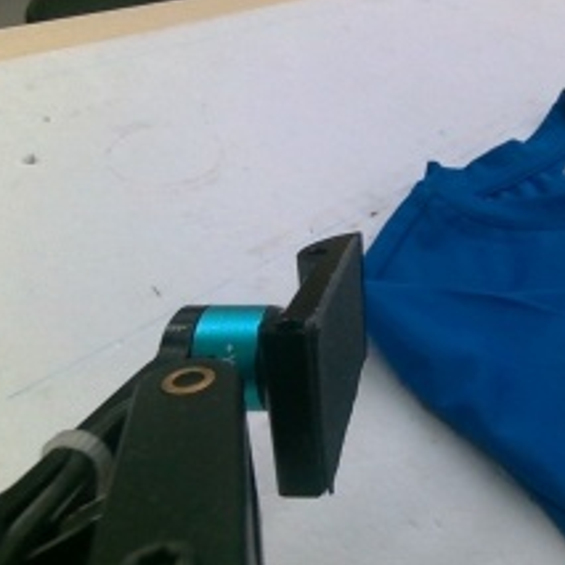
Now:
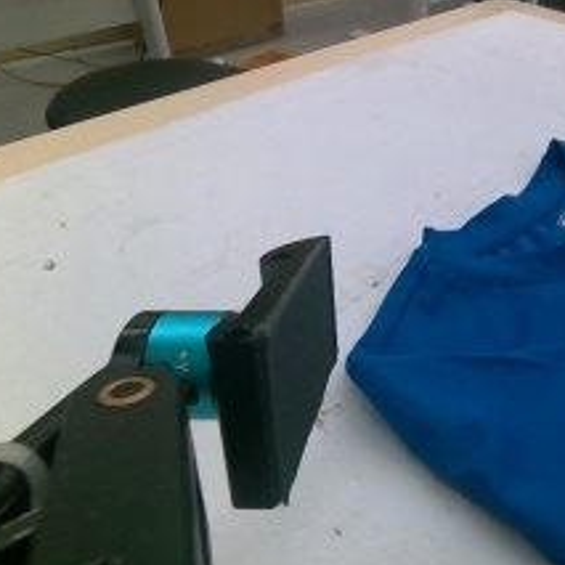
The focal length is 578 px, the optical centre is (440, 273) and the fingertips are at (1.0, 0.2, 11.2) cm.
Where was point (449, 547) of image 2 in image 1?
[433, 475]
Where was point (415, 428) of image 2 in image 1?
[407, 357]
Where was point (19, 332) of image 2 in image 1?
out of view
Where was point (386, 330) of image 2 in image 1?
[383, 258]
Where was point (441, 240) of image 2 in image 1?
[444, 176]
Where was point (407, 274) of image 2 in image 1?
[407, 206]
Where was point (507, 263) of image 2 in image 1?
[510, 207]
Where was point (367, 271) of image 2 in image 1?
[366, 200]
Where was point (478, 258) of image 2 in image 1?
[480, 199]
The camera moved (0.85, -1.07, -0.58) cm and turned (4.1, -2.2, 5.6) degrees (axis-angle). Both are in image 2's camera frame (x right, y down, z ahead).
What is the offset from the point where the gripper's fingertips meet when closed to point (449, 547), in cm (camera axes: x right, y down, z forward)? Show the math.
Same point in image 1: (433, 475)
Lens distortion: small
Corrected for the turn = (433, 475) rotated by (-4.1, 2.2, -5.6) degrees = (478, 521)
Parallax in x = 478 − 449 = 29 px
Pixels from centre = 478 − 440 = 38 px
Depth = (focal length × move right − pixels from centre × move ahead) ÷ parallax = (578 × 0.85 − 38 × (-0.58)) ÷ 29 = (491.3 − (-22.04)) ÷ 29 = 513.34 ÷ 29 = 17.7 cm
Right of the camera = (x − centre x) × depth ÷ focal length = (449 − 440) × 17.7 ÷ 578 = 0.3 cm
Down from the camera = (y − centre y) × depth ÷ focal length = (547 − 273) × 17.7 ÷ 578 = 8.4 cm
Offset = (right, down, depth) − fingertips = (0.3, 8.4, 17.7) − (1.0, 0.2, 11.2) = (-0.7, 8.2, 6.5) cm
Would the fingertips close on that exact spot? no
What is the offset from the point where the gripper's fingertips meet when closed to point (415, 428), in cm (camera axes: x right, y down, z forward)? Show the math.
Same point in image 1: (407, 357)
Lens distortion: small
Corrected for the turn = (407, 357) rotated by (-4.1, 2.2, -5.6) degrees = (439, 401)
Parallax in y = 401 − 428 = -27 px
Pixels from centre = 401 − 273 = 128 px
Depth = (focal length × move down − pixels from centre × move ahead) ÷ parallax = (578 × (-1.07) − 128 × (-0.58)) ÷ (-27) = (-618.46 − (-74.24)) ÷ (-27) = -544.22 ÷ (-27) = 20.2 cm
Right of the camera = (x − centre x) × depth ÷ focal length = (415 − 440) × 20.2 ÷ 578 = -0.9 cm
Down from the camera = (y − centre y) × depth ÷ focal length = (428 − 273) × 20.2 ÷ 578 = 5.4 cm
Offset = (right, down, depth) − fingertips = (-0.9, 5.4, 20.2) − (1.0, 0.2, 11.2) = (-1.9, 5.2, 9.0) cm
Would the fingertips close on that exact spot? no
